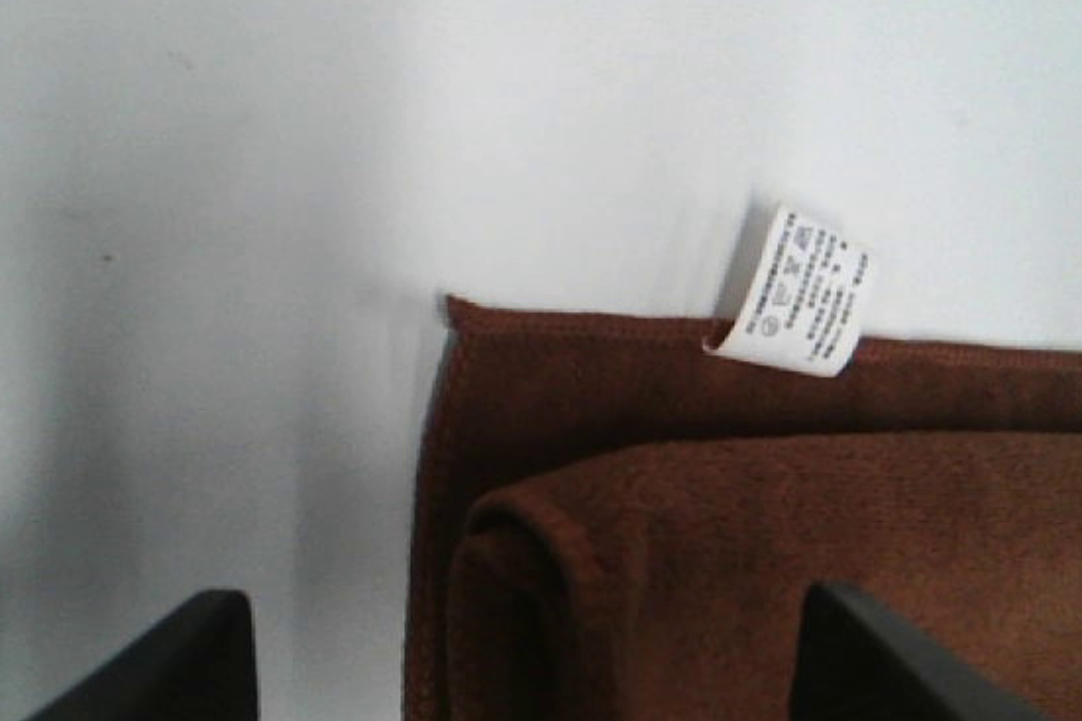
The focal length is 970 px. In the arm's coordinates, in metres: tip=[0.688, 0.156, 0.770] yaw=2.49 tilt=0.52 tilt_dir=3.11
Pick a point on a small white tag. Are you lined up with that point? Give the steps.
Small white tag: at (796, 289)
Where the gripper would land: (461, 612)
Gap right in the image ≈ 0.076 m
Gap up in the image ≈ 0.049 m
Image right, in the arm's axes = (cos(yaw), sin(yaw)) = (cos(2.49), sin(2.49)) = (-0.795, 0.606)
Image up, in the arm's axes = (-sin(yaw), cos(yaw)) = (-0.606, -0.795)
Move = gap right × image right + gap up × image up = 0.076 × (-0.795, 0.606) + 0.049 × (-0.606, -0.795) = (-0.090, 0.007) m
Target = tip + move = (0.688, 0.156) + (-0.090, 0.007) = (0.598, 0.163) m
Distance to move = √((-0.090)² + 0.007²) = 0.090 m
Lined up (within 0.02 m)? 0.090 ≥ 0.02, so no
